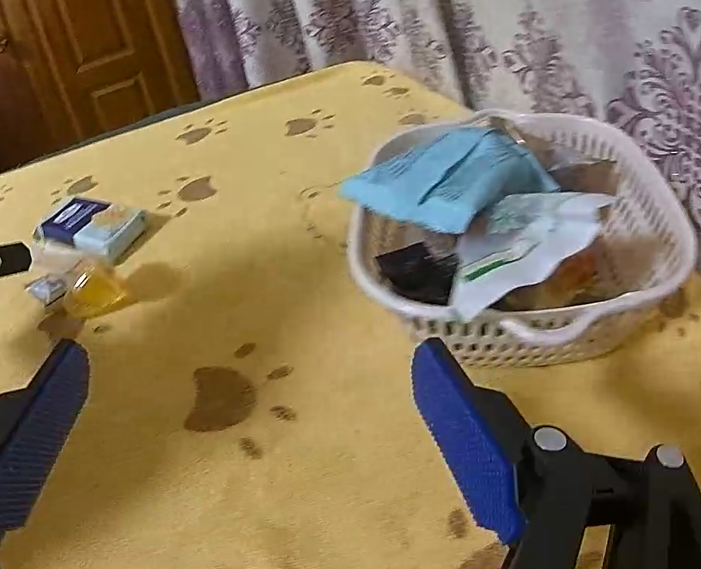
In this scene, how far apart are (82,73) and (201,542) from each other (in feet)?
4.526

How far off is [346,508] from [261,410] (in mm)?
71

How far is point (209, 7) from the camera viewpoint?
2.736ft

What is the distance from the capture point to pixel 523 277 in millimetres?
161

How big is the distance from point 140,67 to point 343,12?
830 mm

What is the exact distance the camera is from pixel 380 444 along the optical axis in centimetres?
21.1

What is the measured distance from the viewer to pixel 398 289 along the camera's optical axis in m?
0.188

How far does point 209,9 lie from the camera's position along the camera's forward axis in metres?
0.845

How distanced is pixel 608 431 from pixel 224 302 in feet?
0.782

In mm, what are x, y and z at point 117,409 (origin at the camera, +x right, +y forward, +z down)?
(-127, 234, 75)

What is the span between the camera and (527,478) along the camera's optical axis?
79mm

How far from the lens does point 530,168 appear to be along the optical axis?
22.7 cm

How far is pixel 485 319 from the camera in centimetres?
16.7

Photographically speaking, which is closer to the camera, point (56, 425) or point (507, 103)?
point (56, 425)

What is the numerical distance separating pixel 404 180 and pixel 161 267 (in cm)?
20.3

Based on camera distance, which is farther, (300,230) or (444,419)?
(300,230)

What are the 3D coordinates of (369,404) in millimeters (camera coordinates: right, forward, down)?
(11, 228, 60)

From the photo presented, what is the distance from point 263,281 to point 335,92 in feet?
1.109

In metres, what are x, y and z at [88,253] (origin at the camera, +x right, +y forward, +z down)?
(-0.208, 0.330, -0.021)

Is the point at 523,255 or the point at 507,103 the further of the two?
the point at 507,103

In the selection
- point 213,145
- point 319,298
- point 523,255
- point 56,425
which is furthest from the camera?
point 213,145

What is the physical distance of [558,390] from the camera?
8.35 inches

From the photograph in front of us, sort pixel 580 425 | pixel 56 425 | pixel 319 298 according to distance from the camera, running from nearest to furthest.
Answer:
pixel 56 425, pixel 580 425, pixel 319 298
